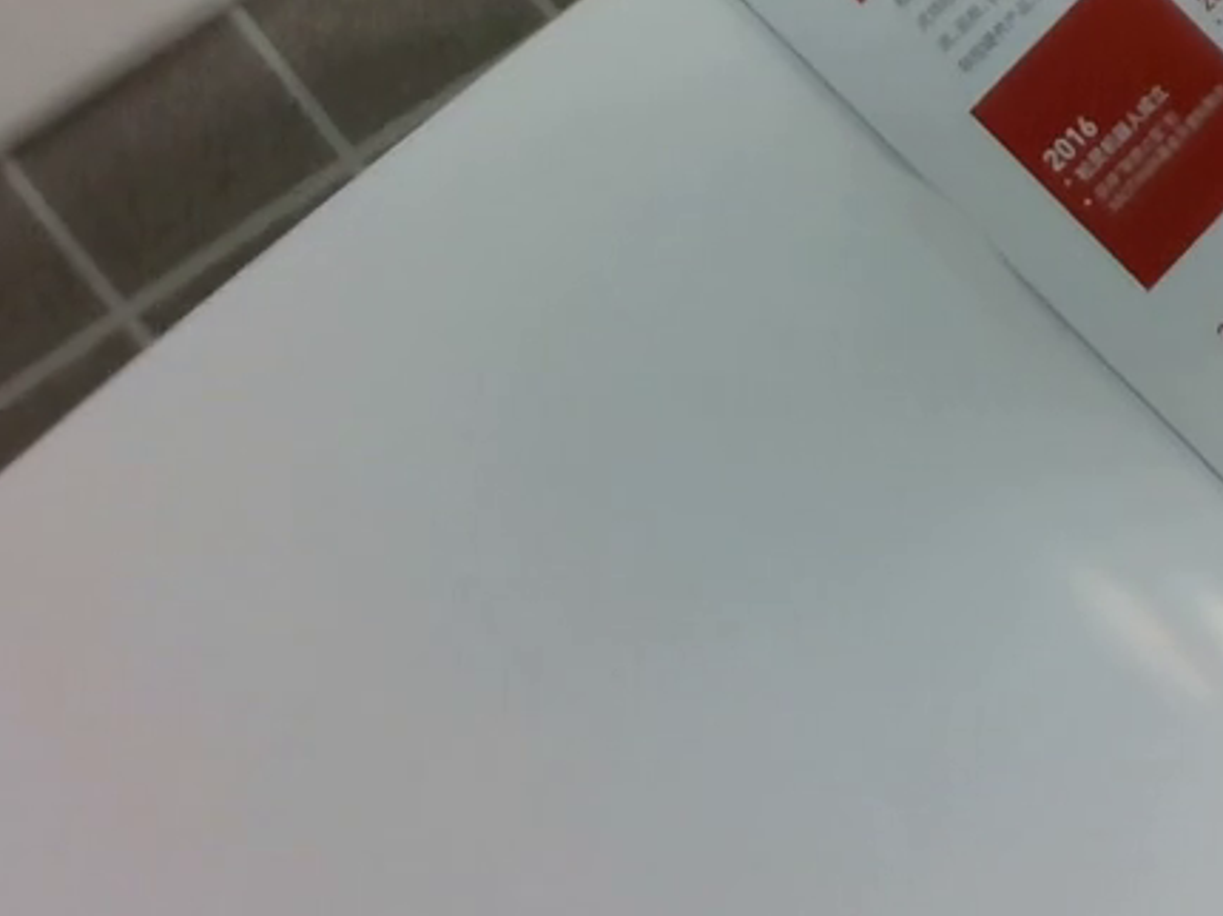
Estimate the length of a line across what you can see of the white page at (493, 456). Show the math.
Actual span ≈ 21.6 cm
Endpoints: (27, 456), (1190, 456)
Apparent span = 1190 − 27 = 1163 px
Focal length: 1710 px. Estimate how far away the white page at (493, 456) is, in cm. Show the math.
Distance from the camera = focal length × actual span / apparent span = 1710 × 21.6 / 1163 = 31.8 cm
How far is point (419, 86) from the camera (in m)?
0.364
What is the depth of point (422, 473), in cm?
29.7
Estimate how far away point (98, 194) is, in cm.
34.5
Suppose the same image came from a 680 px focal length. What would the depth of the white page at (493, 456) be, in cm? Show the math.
Distance from the camera = focal length × actual span / apparent span = 680 × 21.6 / 1163 = 12.6 cm
